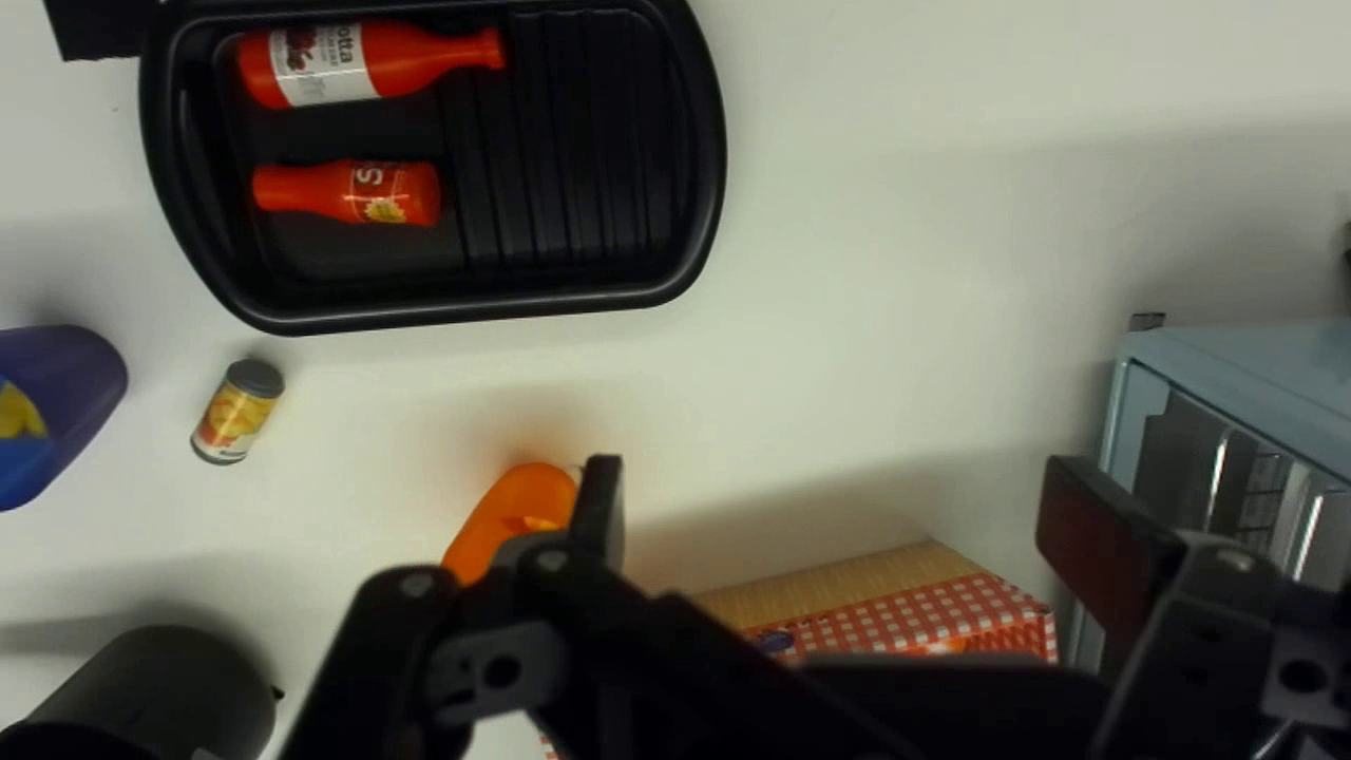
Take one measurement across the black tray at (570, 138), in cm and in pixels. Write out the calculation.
Physical span ~ 25.8 cm
Edge pixels: (150, 167), (725, 167)
Span in pixels = 725 - 150 = 575 px
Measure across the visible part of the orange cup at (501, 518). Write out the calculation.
Physical span ~ 8.1 cm
Edge pixels: (444, 554), (572, 476)
Span in pixels = sqrt((572 - 444)**2 + (554 - 476)**2) = 150 px
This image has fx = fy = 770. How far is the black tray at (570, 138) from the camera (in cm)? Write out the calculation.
Distance from the camera = focal length * physical span / span in pixels = 770 * 25.8 / 575 = 34.5 cm
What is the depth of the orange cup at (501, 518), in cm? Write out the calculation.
Distance from the camera = focal length * physical span / span in pixels = 770 * 8.1 / 150 = 41.6 cm
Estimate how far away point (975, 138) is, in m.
0.388
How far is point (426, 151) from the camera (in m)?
0.371
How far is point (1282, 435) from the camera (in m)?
0.306
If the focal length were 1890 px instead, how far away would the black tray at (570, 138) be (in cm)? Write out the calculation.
Distance from the camera = focal length * physical span / span in pixels = 1890 * 25.8 / 575 = 84.8 cm
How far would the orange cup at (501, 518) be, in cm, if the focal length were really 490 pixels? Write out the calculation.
Distance from the camera = focal length * physical span / span in pixels = 490 * 8.1 / 150 = 26.5 cm
